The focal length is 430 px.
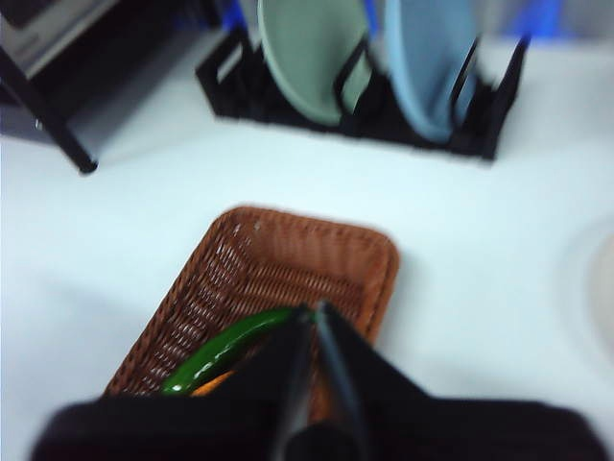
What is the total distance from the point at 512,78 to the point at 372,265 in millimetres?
272

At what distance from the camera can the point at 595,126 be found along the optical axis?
20.11 inches

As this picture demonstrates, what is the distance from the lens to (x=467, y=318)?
1.313ft

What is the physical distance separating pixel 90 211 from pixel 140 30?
0.307 m

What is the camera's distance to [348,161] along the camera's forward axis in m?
0.558

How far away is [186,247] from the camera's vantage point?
0.513 metres

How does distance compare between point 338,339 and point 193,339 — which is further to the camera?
point 193,339

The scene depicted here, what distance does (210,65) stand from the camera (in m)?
0.617

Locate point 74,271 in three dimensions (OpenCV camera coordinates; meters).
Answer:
(-0.290, 0.051, 0.525)

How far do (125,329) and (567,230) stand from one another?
0.464m

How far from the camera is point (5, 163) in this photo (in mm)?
703

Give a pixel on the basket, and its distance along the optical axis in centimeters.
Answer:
[288, 254], 45.1 centimeters

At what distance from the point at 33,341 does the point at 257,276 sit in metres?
0.257

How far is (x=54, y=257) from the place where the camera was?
54.7 cm

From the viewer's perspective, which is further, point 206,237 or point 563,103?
point 563,103

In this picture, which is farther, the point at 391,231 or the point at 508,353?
the point at 391,231

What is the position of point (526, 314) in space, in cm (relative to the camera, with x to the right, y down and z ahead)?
(19.0, 7.7, 39.1)

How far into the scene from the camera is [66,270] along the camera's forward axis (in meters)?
0.529
